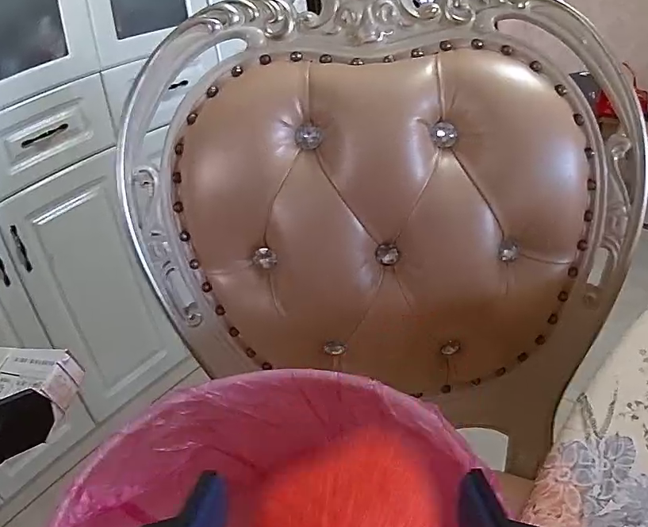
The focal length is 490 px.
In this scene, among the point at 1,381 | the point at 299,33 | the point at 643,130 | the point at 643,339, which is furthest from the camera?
the point at 299,33

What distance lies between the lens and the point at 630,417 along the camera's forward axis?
267 mm

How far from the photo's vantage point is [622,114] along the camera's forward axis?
15.84 inches

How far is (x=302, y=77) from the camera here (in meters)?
0.452

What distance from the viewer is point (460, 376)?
1.763 feet

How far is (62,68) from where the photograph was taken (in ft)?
3.381

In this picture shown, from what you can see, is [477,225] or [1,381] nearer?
[1,381]

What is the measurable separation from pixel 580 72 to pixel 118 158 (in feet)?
1.528

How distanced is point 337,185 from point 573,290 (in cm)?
26.7

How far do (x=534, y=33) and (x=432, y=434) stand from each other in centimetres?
40.9

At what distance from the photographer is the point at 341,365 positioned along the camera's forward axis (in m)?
0.534

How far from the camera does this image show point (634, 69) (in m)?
2.979

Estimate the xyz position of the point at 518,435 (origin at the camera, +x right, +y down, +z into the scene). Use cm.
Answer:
(24.4, 20.7, 54.8)

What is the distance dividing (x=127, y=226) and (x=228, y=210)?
0.111 metres

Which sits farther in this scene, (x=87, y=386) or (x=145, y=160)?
(x=87, y=386)

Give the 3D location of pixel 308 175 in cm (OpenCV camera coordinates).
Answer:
(-1.4, -8.3, 45.5)

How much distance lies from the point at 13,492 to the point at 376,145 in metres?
1.375

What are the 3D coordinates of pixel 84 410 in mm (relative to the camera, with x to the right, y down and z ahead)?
(-707, 400, 1262)

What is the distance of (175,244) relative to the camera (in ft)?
1.651

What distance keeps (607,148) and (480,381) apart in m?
0.301

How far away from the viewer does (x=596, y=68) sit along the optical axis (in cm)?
40.1

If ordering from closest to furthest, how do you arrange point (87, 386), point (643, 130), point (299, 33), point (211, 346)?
point (643, 130) < point (299, 33) < point (211, 346) < point (87, 386)

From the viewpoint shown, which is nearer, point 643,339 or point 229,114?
point 643,339
